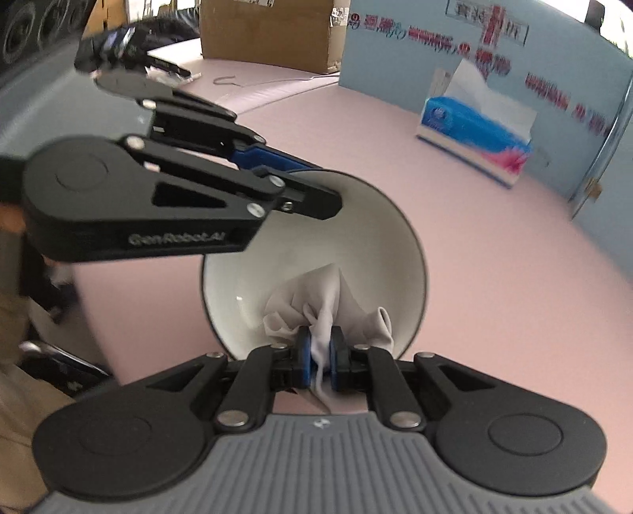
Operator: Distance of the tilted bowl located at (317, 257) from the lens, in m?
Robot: 0.151 m.
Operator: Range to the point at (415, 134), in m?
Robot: 0.388 m.
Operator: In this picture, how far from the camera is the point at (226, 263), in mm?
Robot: 134 mm.
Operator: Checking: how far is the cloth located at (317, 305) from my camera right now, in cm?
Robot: 13.6 cm.
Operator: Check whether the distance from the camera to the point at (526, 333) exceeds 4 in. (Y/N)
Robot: Y.
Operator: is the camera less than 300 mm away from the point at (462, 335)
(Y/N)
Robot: Y.
